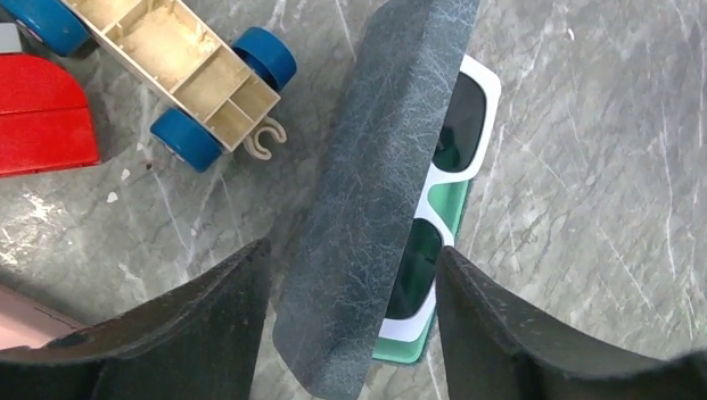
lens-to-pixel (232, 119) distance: 8 inches
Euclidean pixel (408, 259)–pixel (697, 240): 11 inches
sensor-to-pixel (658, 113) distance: 14 inches
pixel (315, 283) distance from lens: 7 inches
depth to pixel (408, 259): 9 inches
